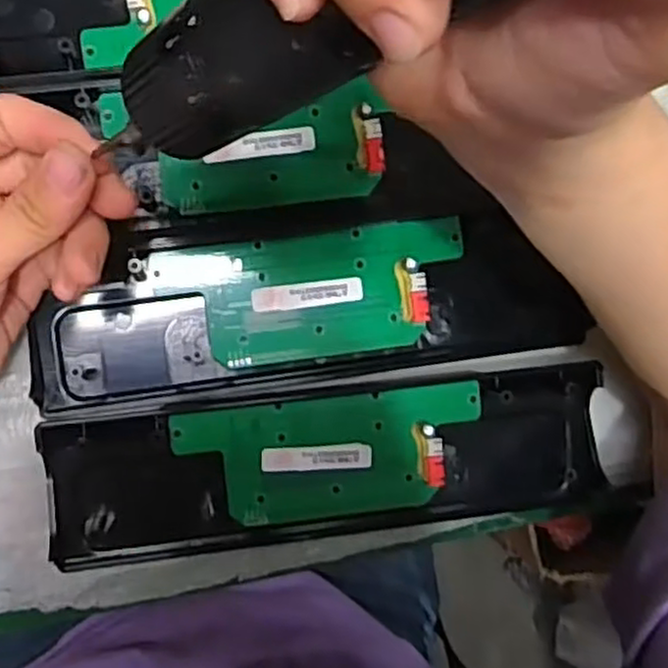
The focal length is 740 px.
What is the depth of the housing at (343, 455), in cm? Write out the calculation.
Edges: (52, 516), (621, 451)
True size ≈ 25.4 cm
Apparent size = √((621 - 52)² + (516 - 451)²) = 573 px
Depth = focal length · true size / apparent size = 740 · 25.4 / 573 = 32.8 cm
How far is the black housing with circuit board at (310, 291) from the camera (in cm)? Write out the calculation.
Edges: (28, 341), (557, 273)
True size ≈ 23.5 cm
Apparent size = √((557 - 28)² + (341 - 273)²) = 533 px
Depth = focal length · true size / apparent size = 740 · 23.5 / 533 = 32.6 cm
